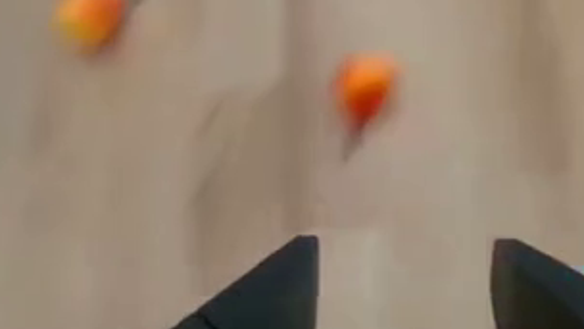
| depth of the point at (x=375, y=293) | 28.5 centimeters |
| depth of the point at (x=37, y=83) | 35.7 centimeters |
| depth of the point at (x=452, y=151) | 29.8 centimeters |
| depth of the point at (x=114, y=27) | 35.2 centimeters |
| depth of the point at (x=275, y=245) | 30.2 centimeters |
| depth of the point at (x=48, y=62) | 36.1 centimeters |
